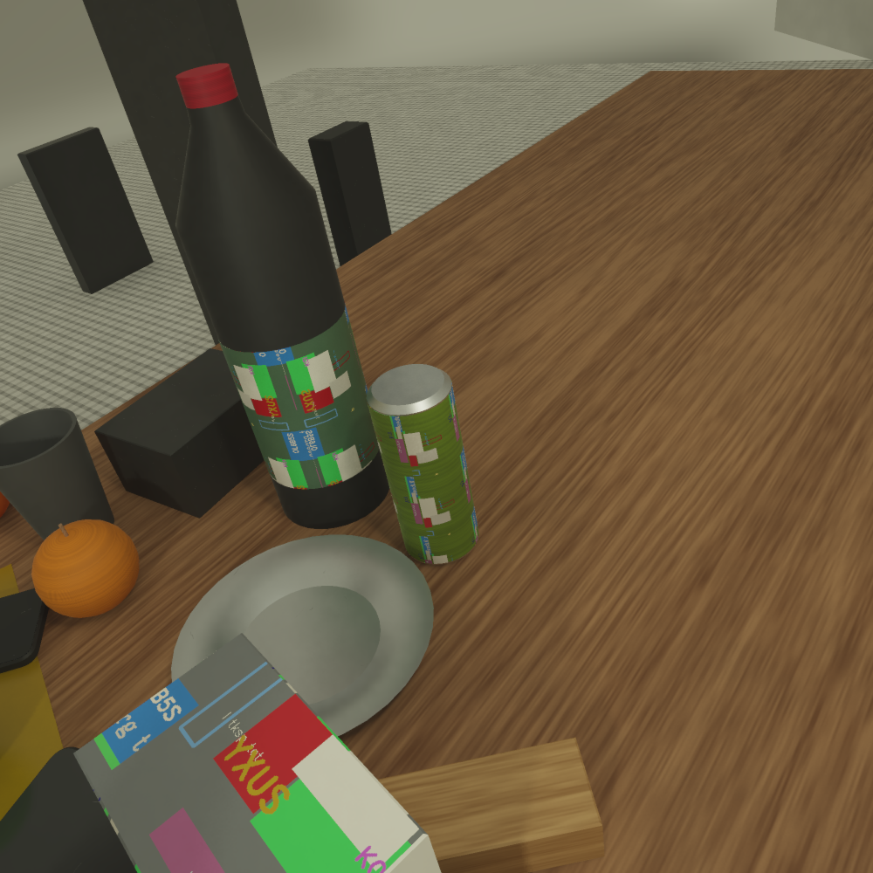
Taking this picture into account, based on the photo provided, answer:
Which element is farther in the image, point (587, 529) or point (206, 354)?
point (206, 354)

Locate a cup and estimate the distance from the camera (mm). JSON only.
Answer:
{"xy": [51, 473], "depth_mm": 553}

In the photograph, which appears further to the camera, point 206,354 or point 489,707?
point 206,354

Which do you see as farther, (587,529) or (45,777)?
(587,529)

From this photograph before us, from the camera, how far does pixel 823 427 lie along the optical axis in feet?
1.89

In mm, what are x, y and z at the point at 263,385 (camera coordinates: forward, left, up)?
(501, 113, 33)

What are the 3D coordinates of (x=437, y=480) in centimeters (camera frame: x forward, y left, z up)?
(47.9, -0.1, -2.7)

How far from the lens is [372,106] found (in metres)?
4.65

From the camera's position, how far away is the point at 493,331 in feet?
2.53

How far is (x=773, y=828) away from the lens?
0.36m

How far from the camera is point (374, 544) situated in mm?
529

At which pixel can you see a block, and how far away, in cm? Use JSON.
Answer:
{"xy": [505, 810], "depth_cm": 35.3}

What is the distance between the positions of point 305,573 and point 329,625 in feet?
0.16

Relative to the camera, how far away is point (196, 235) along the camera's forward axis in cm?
44.5

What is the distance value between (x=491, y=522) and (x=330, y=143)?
1.76m

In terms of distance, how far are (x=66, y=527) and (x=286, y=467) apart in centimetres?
15.4

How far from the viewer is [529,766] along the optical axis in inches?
14.49

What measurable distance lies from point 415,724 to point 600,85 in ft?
14.41

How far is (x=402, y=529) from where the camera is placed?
52.2 centimetres
